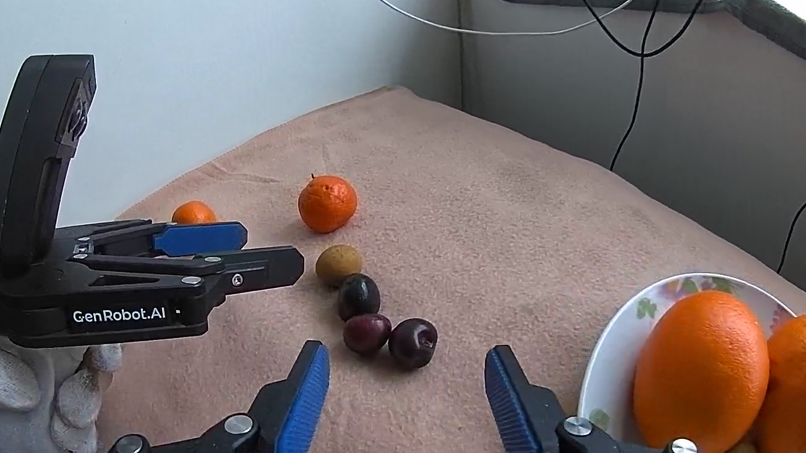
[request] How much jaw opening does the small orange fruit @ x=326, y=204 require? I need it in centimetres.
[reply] ~3.7 cm
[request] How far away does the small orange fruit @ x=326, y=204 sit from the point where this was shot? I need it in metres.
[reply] ~0.247 m
